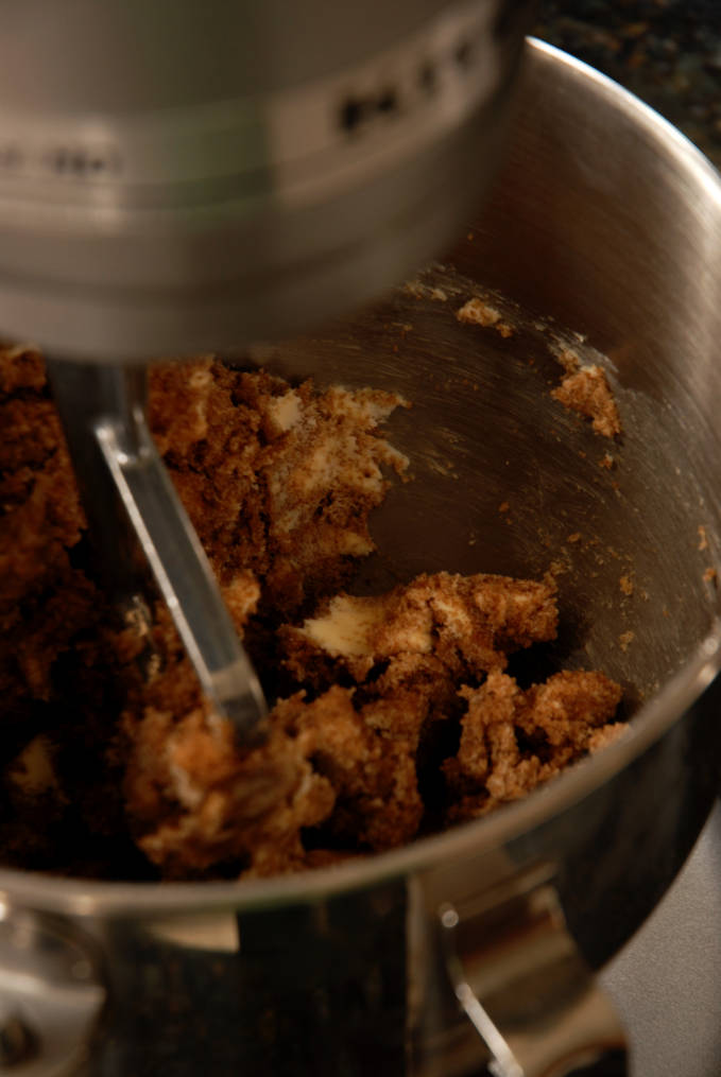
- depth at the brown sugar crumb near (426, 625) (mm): 492
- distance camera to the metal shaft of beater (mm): 376
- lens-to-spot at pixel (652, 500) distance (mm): 452
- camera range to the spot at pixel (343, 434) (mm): 512
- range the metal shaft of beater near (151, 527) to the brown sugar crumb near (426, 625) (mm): 133
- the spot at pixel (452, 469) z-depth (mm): 510
